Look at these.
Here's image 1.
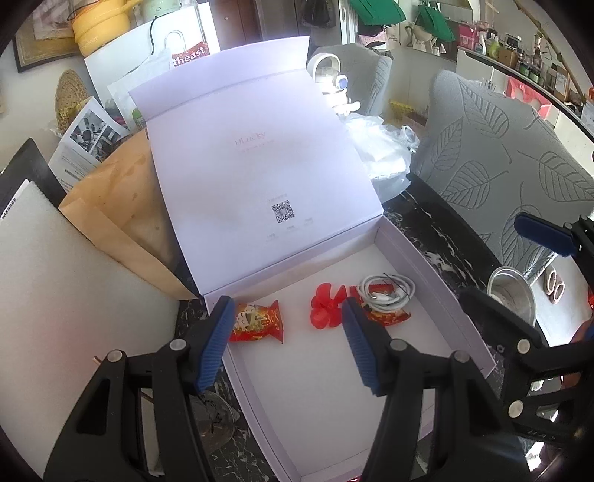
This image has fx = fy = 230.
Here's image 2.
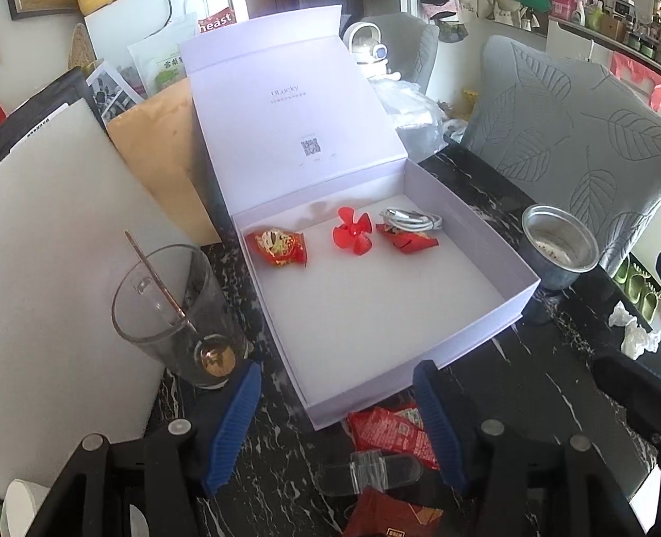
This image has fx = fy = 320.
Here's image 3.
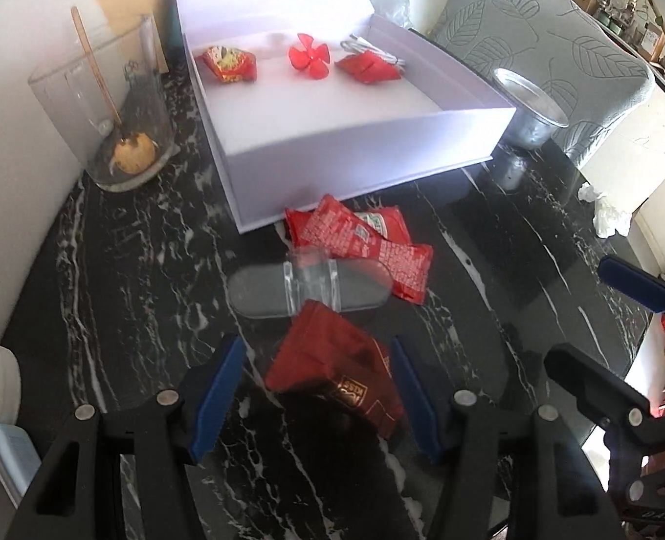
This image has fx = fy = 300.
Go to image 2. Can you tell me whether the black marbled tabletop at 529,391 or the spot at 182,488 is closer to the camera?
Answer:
The spot at 182,488 is nearer the lens.
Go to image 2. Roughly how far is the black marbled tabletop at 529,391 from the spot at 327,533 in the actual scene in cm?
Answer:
Straight line: 20.7 cm.
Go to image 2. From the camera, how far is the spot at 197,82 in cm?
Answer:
Roughly 33.5 cm from the viewpoint.
